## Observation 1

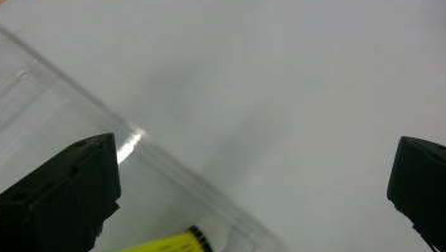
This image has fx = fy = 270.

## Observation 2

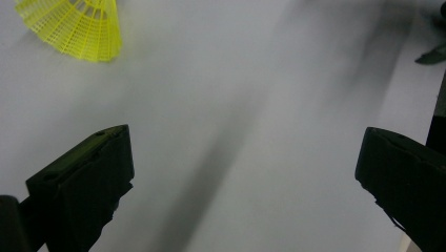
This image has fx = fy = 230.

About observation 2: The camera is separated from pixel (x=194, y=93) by 19.3 cm.
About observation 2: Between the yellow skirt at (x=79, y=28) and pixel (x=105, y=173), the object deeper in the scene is the yellow skirt at (x=79, y=28).
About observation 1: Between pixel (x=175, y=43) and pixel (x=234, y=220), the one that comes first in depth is pixel (x=234, y=220).
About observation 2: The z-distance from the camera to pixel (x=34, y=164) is 15.9 cm.
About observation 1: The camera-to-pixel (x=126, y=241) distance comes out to 20.5 cm.
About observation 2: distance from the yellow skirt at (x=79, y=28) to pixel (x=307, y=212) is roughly 24.1 cm
